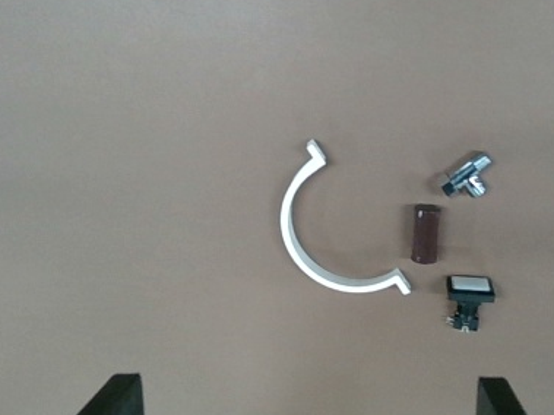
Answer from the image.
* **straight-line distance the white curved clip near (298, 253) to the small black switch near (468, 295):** 19.2 centimetres.
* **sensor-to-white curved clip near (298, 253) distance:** 63.8 centimetres.
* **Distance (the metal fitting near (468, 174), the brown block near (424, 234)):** 7.9 centimetres.
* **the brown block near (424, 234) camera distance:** 59.9 centimetres.
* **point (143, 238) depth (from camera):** 69.2 centimetres.
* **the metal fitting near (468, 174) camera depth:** 57.8 centimetres.
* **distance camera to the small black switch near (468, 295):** 60.0 centimetres.
